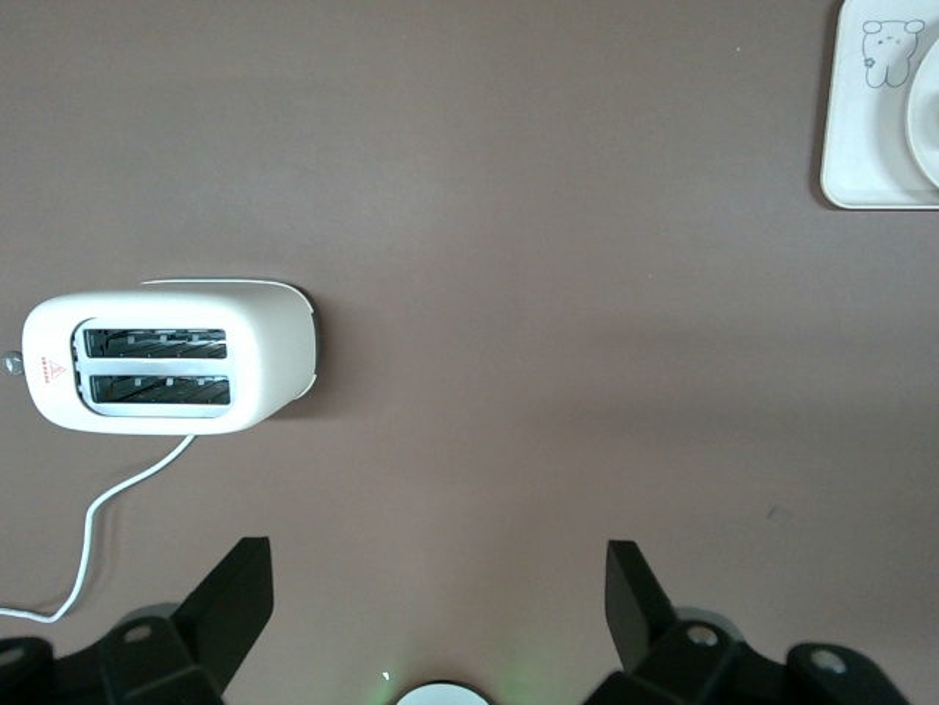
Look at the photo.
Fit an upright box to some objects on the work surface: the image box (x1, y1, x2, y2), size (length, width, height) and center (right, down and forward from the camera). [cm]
- white toaster: [22, 279, 318, 435], [22.3, 13.3, 16.2], [-28.0, -0.6, 57.8] cm

